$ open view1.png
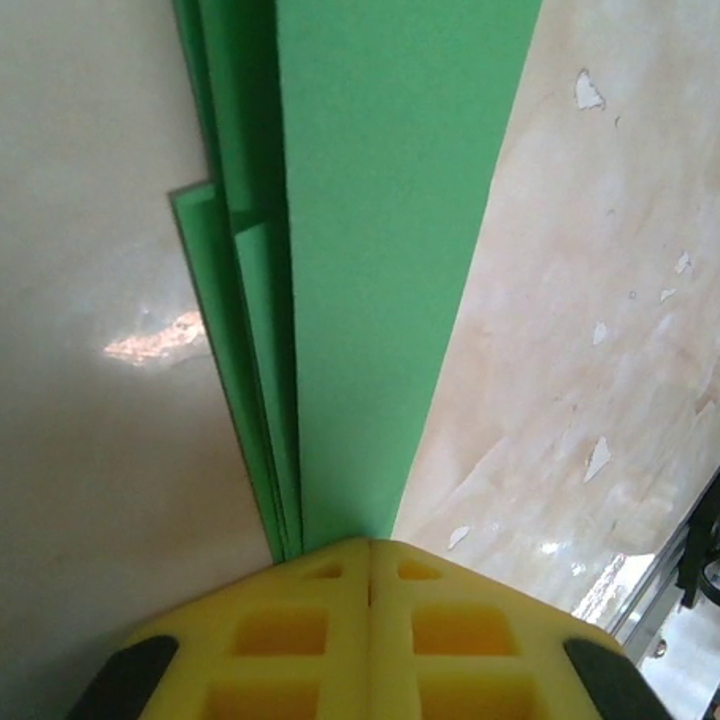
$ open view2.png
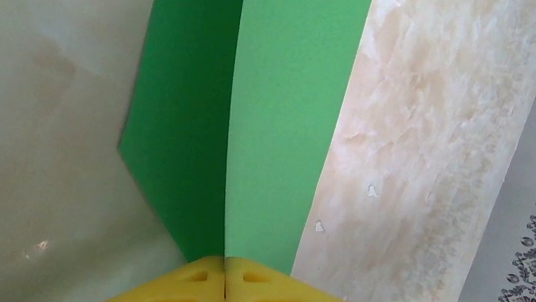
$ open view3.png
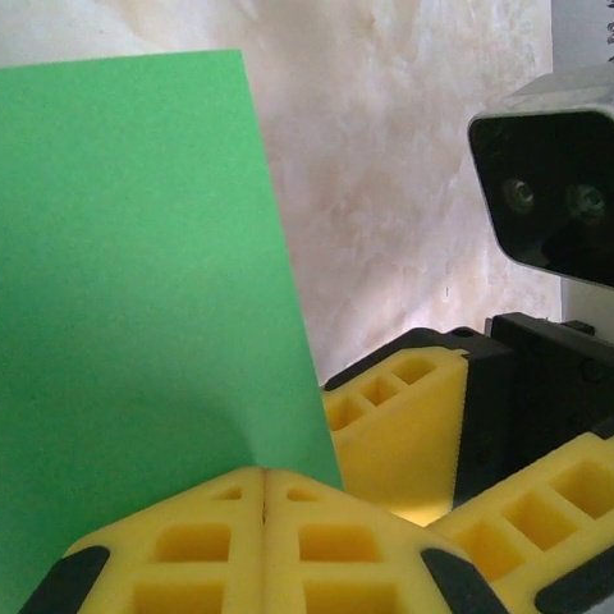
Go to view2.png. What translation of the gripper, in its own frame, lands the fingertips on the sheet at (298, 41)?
21 millimetres right, then 46 millimetres up, then 47 millimetres forward
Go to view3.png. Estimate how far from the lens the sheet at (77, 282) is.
About 76 millimetres
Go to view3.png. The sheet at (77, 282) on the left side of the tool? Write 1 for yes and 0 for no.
1
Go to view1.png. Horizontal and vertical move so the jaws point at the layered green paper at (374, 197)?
0 millimetres right, then 56 millimetres up
